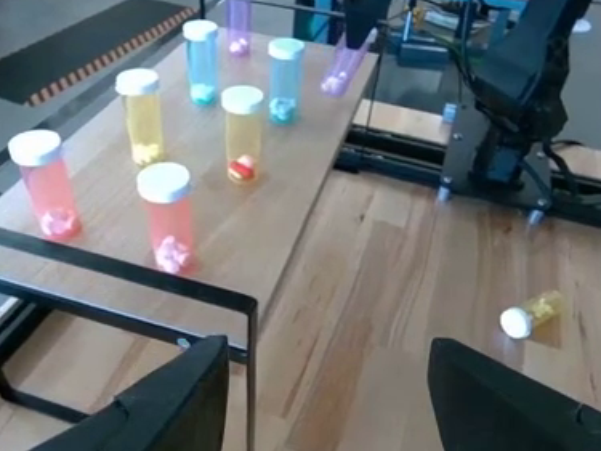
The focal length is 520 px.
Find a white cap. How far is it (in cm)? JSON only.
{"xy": [162, 180], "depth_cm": 26.0}
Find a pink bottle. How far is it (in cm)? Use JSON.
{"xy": [34, 146], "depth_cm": 27.7}
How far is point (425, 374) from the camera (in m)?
0.436
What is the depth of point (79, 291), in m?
0.284
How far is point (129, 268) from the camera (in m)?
0.253
